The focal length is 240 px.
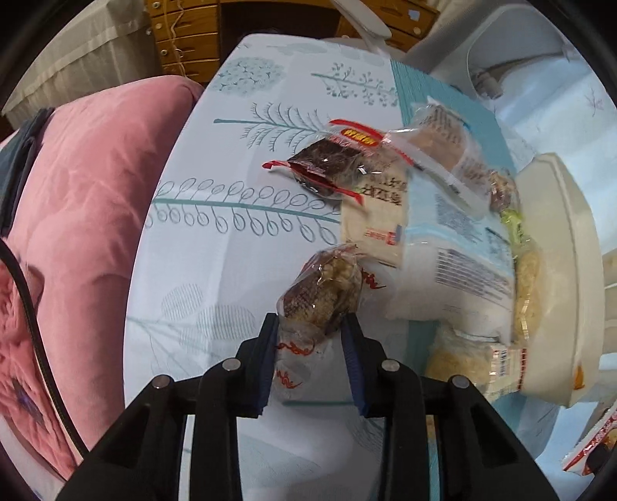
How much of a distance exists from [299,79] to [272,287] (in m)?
0.219

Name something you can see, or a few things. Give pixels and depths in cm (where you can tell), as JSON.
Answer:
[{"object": "pink cushion", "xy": [77, 216]}, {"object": "large white bag", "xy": [455, 270], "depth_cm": 14.2}]

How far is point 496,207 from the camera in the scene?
0.628 feet

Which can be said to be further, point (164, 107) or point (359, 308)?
point (164, 107)

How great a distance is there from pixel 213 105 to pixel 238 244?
14.6 centimetres

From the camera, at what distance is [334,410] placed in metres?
0.140

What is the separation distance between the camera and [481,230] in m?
0.166

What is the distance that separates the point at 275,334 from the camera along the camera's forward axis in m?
0.108

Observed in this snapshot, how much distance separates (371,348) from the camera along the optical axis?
0.286ft

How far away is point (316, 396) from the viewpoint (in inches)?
5.52

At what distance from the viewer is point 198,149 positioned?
0.543 feet

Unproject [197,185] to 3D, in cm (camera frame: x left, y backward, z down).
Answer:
(8.3, -15.9, -5.7)

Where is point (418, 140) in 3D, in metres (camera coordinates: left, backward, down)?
(-0.084, -0.149, -0.092)

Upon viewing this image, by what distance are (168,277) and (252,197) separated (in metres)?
0.082

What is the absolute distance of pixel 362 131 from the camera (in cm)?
16.5

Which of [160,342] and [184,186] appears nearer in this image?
[160,342]

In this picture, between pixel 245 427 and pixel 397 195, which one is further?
pixel 397 195

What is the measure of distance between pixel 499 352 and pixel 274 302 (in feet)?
0.684
